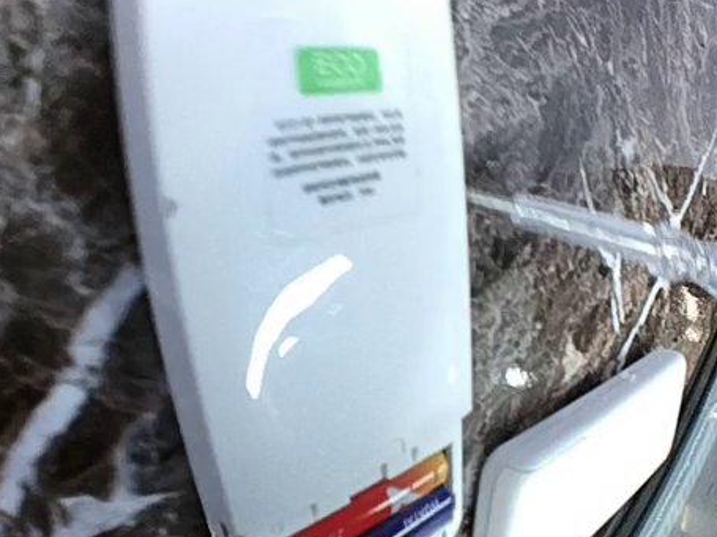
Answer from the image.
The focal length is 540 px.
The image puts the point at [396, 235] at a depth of 8.4 centimetres.
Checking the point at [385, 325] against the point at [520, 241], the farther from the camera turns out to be the point at [520, 241].
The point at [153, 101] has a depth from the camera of 5.7 centimetres.
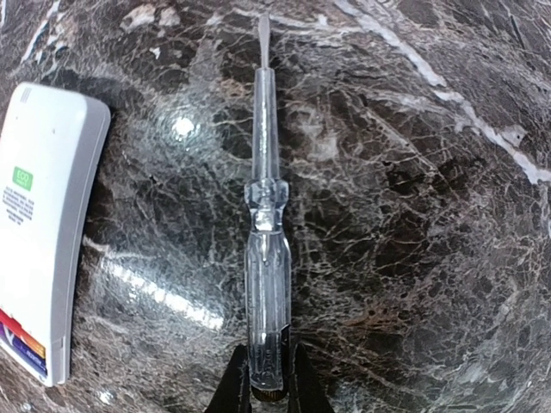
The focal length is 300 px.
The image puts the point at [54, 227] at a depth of 8.7 centimetres.
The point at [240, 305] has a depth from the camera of 9.7 centimetres.
